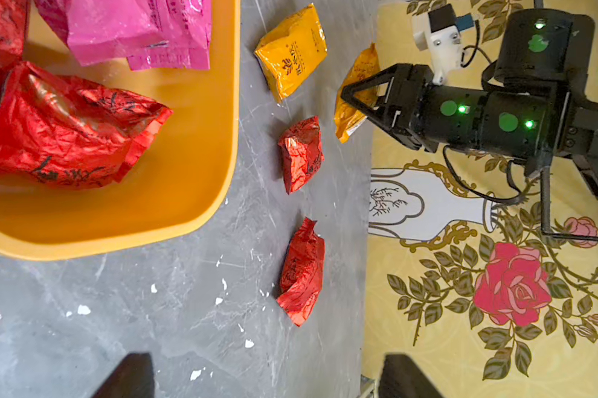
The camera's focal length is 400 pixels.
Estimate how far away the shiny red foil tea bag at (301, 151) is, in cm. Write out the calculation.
True span: about 6.5 cm
Edges: (298, 123), (305, 184)
Apparent span = sqrt((305 - 298)^2 + (184 - 123)^2) = 61 px
Distance from the camera = focal length * true span / apparent span = 400 * 6.5 / 61 = 42.6 cm
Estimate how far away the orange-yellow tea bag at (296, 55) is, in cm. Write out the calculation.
True span: about 5.9 cm
Edges: (274, 29), (311, 72)
Apparent span = sqrt((311 - 274)^2 + (72 - 29)^2) = 57 px
Distance from the camera = focal length * true span / apparent span = 400 * 5.9 / 57 = 41.4 cm
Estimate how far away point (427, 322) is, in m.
0.734
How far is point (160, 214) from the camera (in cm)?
21.4
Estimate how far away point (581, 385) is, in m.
0.617
